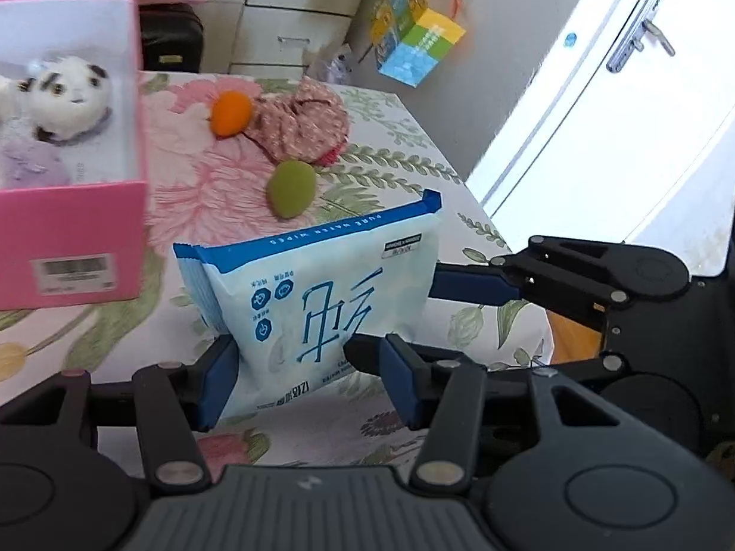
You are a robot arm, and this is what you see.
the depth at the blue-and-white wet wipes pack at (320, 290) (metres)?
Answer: 0.167 metres
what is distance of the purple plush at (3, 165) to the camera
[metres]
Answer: 0.268 metres
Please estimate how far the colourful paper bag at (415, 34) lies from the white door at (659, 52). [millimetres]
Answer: 560 millimetres
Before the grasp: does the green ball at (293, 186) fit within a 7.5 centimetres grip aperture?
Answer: Yes
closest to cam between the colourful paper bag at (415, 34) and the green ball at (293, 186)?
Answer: The green ball
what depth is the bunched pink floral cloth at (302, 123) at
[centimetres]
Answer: 40.4 centimetres
